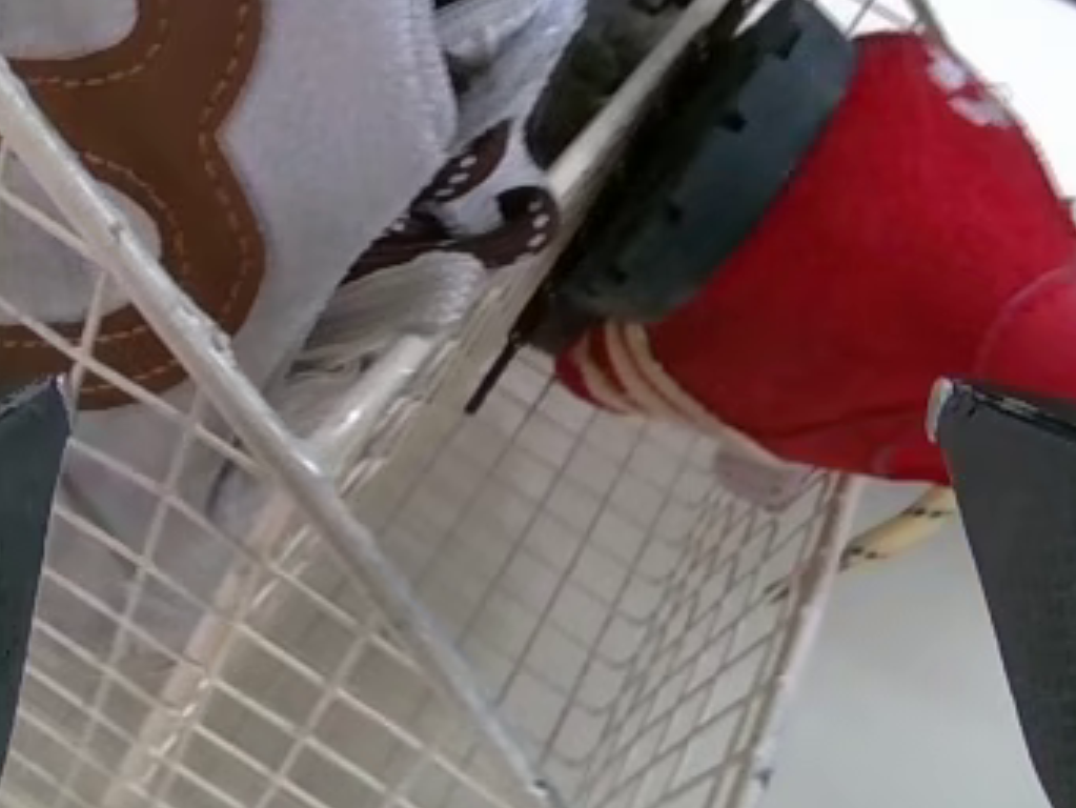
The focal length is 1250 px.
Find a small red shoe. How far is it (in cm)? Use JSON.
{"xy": [922, 257], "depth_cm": 16.3}
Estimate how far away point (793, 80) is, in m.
0.168
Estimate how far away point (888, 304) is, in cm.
16.7
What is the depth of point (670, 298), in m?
0.180
